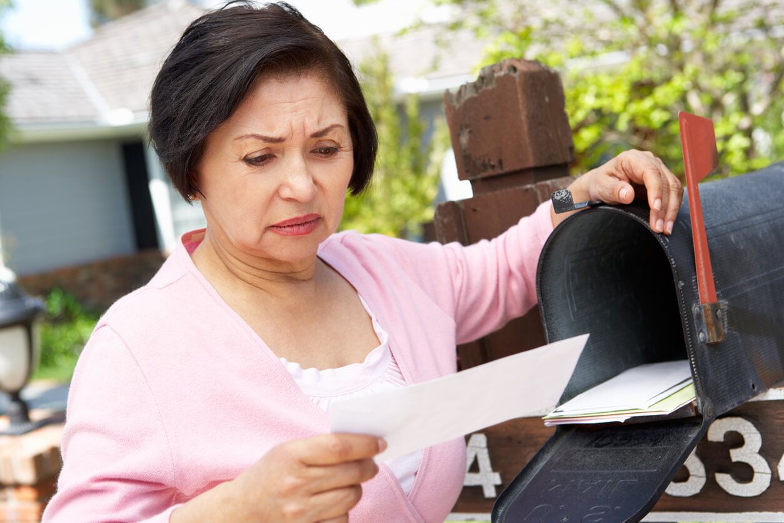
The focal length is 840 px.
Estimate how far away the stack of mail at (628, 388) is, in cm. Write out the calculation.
Edges: (543, 417), (695, 390)
Real size ≈ 30.1 cm
Size in the image = √((695 - 543)² + (417 - 390)²) = 154 px
Distance from the camera = focal length · real size / size in the image = 840 · 30.1 / 154 = 164.2 cm
